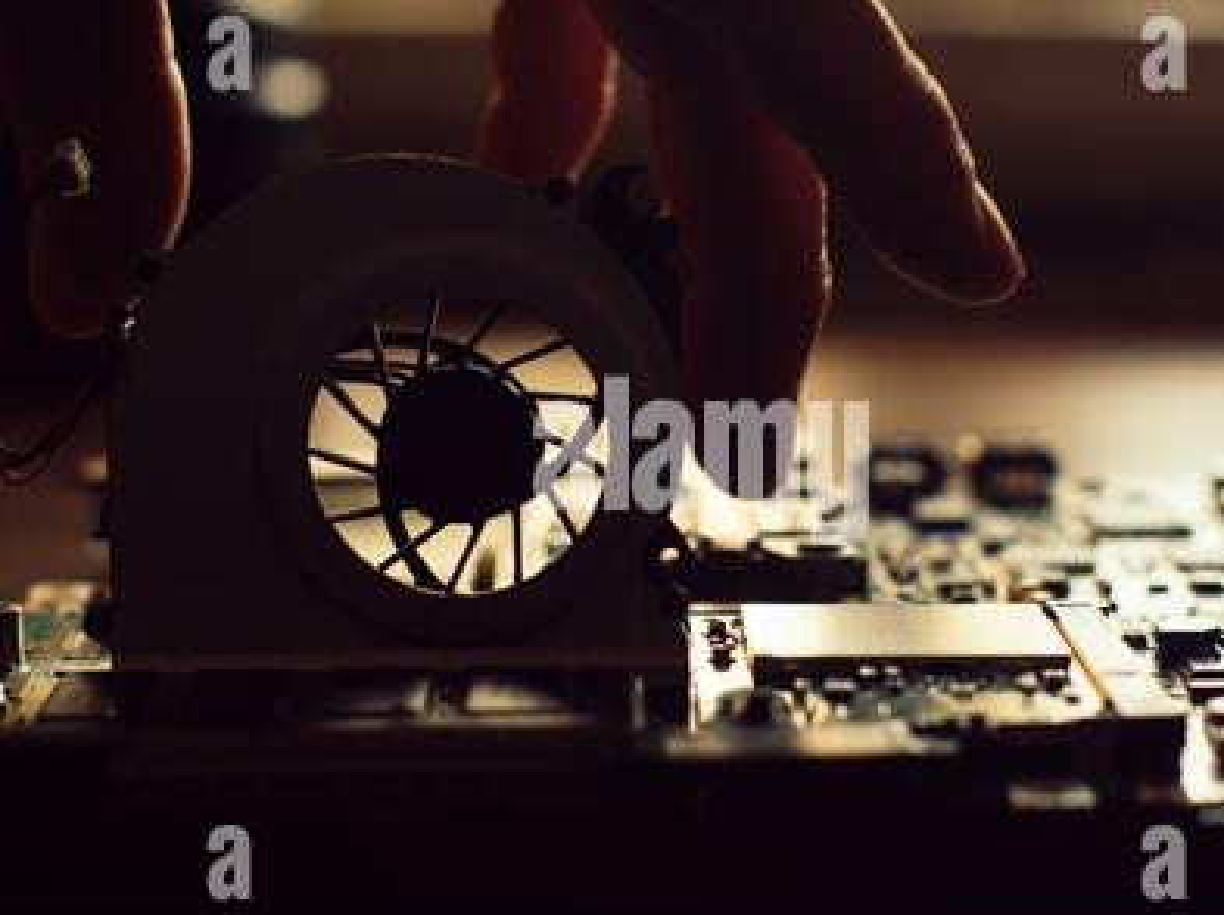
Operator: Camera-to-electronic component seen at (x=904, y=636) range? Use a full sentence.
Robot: Seen from the camera, the electronic component seen at (x=904, y=636) lies at a depth of 352 millimetres.
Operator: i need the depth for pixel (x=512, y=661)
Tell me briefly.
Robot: The camera sees pixel (x=512, y=661) at a depth of 341 millimetres.
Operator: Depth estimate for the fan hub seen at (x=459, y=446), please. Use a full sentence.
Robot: The fan hub seen at (x=459, y=446) has a depth from the camera of 342 millimetres.
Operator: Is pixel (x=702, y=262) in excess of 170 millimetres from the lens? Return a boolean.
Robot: True
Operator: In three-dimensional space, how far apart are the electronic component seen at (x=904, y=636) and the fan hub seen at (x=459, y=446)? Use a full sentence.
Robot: From the electronic component seen at (x=904, y=636) to the fan hub seen at (x=459, y=446) it is 50 millimetres.
